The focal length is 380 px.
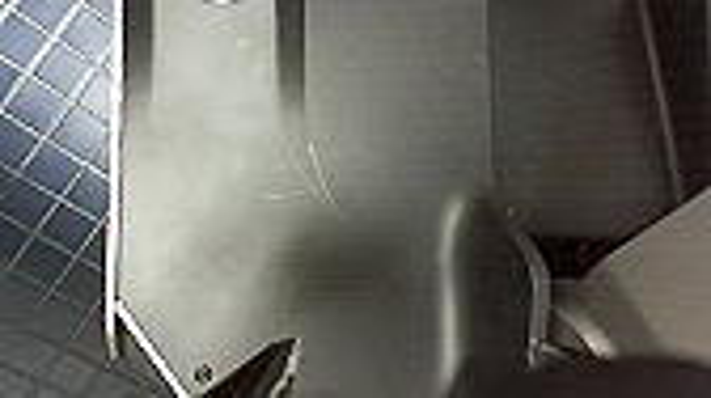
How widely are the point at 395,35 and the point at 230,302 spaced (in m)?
0.19

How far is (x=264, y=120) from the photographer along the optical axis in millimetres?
218

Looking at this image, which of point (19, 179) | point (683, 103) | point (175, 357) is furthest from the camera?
point (19, 179)

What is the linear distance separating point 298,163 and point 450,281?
0.12 metres

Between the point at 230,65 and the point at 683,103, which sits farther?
the point at 683,103

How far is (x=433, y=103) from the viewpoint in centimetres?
23.9

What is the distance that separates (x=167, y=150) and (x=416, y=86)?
151mm

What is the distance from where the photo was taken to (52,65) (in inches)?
17.32

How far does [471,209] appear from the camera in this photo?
233 millimetres

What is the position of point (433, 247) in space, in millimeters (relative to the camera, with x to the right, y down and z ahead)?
(51, 23, 233)

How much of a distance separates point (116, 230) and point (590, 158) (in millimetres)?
330

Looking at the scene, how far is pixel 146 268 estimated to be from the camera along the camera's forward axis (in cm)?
19.8

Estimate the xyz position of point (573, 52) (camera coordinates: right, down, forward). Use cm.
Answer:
(18.2, -12.8, 30.7)

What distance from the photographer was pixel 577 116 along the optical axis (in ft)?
0.98

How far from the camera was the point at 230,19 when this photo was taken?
214 mm

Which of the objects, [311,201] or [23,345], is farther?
[23,345]

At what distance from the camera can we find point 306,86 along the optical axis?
0.22 metres

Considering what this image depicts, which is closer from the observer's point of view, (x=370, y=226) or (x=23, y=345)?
(x=370, y=226)

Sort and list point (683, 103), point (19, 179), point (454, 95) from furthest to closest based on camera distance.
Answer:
point (19, 179), point (683, 103), point (454, 95)

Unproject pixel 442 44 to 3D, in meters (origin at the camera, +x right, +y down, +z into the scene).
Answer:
(0.059, -0.106, 0.243)

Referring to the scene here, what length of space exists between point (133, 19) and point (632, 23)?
1.252ft

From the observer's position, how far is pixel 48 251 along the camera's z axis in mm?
453

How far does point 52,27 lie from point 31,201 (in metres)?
0.20
